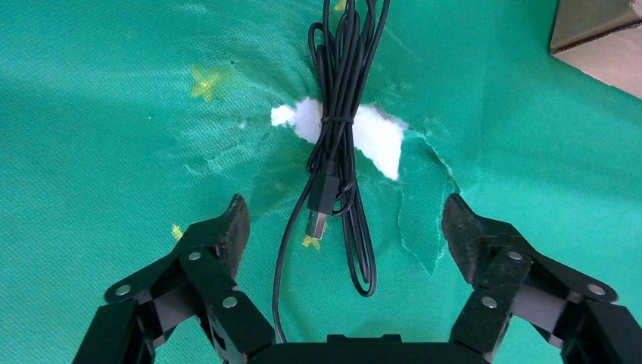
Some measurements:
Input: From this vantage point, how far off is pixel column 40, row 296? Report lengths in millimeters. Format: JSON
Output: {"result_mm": 132}
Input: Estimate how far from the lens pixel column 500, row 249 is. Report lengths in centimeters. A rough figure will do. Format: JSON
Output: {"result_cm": 11}
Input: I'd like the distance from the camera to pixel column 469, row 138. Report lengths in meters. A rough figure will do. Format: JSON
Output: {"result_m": 0.20}
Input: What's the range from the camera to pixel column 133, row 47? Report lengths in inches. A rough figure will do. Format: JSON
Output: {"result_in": 5}
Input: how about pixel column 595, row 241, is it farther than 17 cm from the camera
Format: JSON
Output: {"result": true}
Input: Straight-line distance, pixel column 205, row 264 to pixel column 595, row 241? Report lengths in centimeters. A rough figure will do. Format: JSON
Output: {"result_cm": 27}
